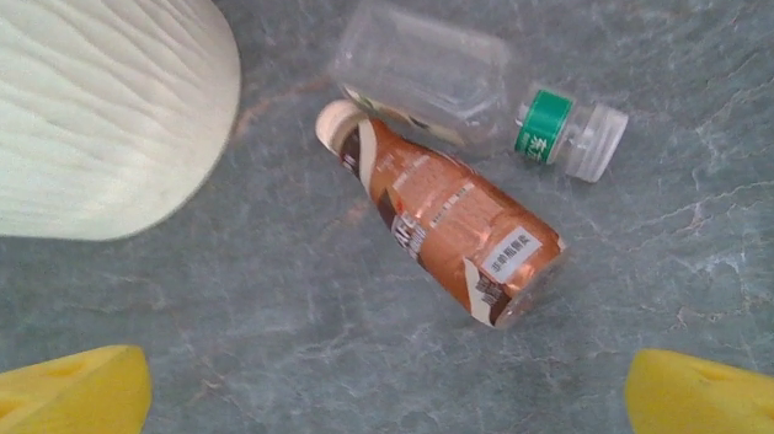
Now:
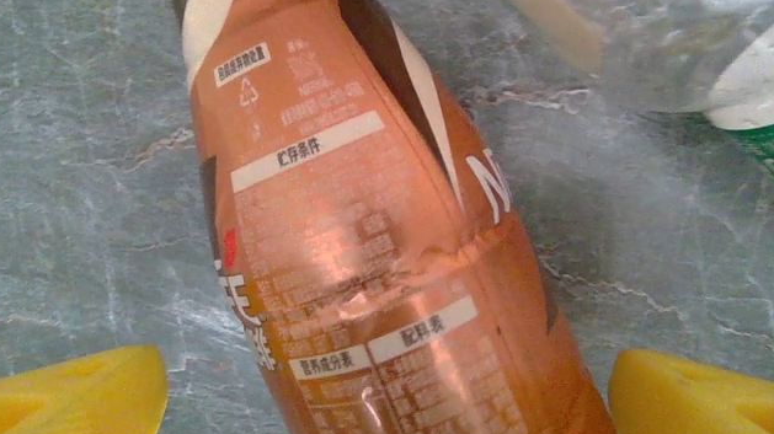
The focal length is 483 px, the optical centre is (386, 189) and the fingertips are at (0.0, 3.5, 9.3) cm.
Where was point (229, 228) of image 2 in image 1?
[398, 200]
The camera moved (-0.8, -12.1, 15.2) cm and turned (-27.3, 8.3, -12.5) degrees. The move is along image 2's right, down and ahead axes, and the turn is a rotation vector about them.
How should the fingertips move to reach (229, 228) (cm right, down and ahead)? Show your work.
Match in image 1: (398, 200)
Lens distortion: small
With the camera's turn undone = (398, 200) rotated by (27.3, -8.3, 12.5) degrees = (349, -51)
Disparity in y = -51 − 228 = -279 px
Pixels from centre = -51 − 189 = -240 px
Depth = (focal length × move down − pixels from centre × move ahead) / disparity = (483 × (-12.1) − (-240) × 15.2) / (-279) = (-5844.3 − (-3648)) / (-279) = -2196.3 / (-279) = 7.9 cm
Right of the camera = (x − centre x) × depth / focal length = (229 − 386) × 7.9 / 483 = -2.6 cm
Down from the camera = (y − centre y) × depth / focal length = (228 − 189) × 7.9 / 483 = 0.6 cm
Offset = (right, down, depth) − fingertips = (-2.6, 0.6, 7.9) − (0.0, 3.5, 9.3) = (-2.6, -2.9, -1.4) cm
Between the fingers? no
